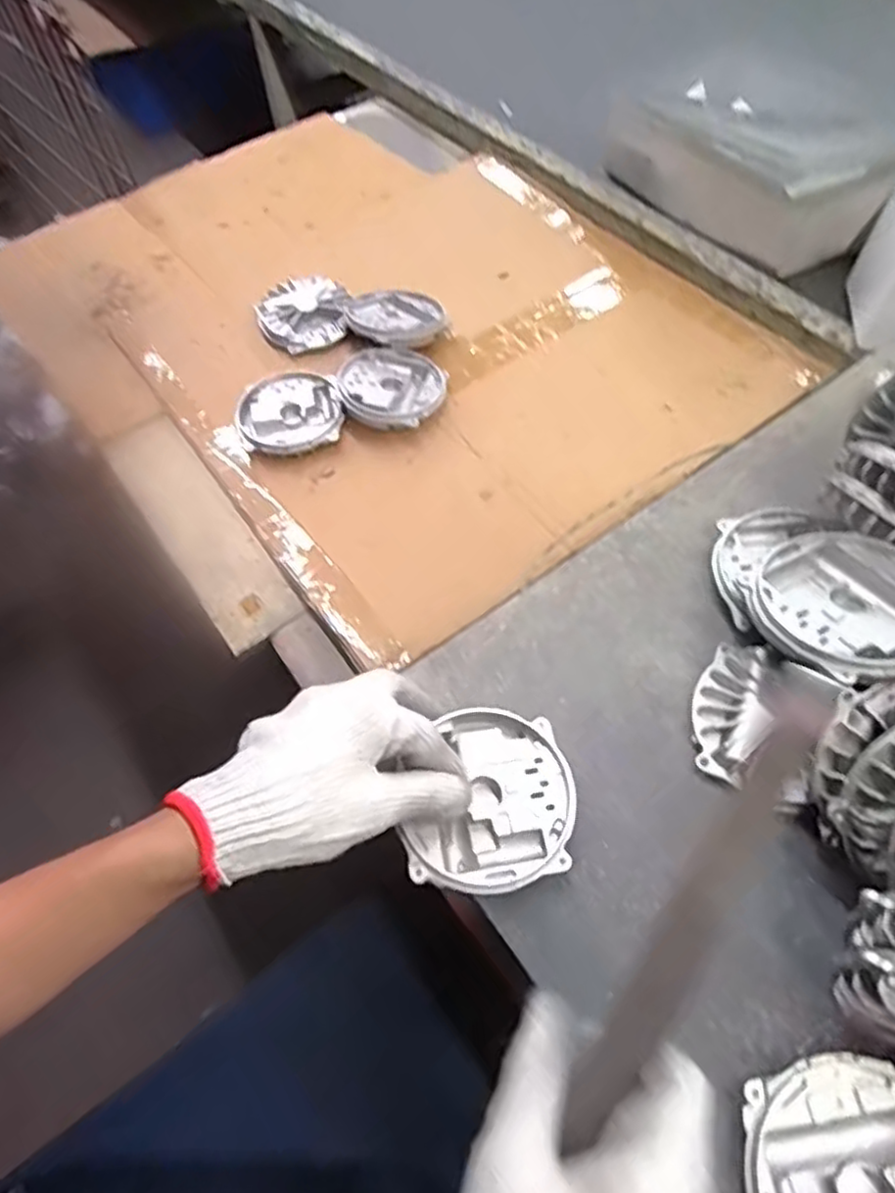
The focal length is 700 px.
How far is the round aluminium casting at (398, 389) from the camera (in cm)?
72.1
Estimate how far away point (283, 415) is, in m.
0.707
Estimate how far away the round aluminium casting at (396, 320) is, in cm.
77.2
